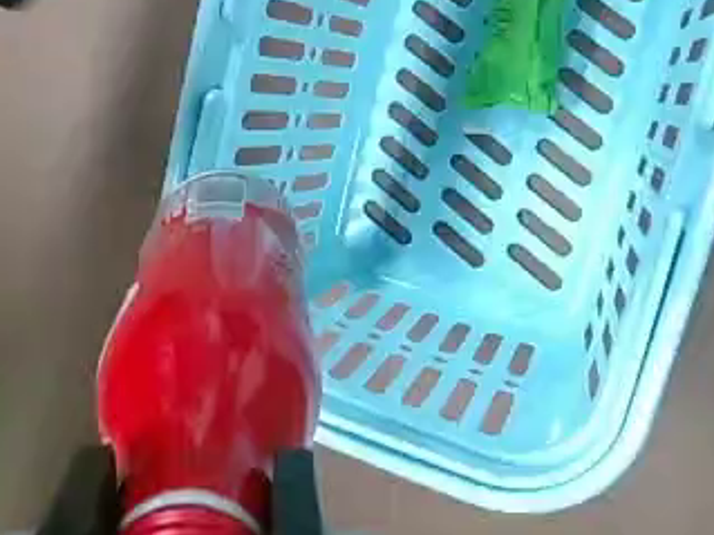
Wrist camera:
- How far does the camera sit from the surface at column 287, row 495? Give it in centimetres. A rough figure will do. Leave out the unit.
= 13
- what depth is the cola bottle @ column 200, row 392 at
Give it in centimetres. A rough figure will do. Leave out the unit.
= 16
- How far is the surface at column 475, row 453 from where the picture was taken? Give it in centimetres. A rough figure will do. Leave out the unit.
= 40
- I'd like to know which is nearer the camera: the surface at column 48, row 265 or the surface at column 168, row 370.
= surface at column 168, row 370
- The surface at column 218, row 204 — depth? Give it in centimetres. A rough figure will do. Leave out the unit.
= 22
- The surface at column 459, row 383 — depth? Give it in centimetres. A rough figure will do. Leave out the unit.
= 46
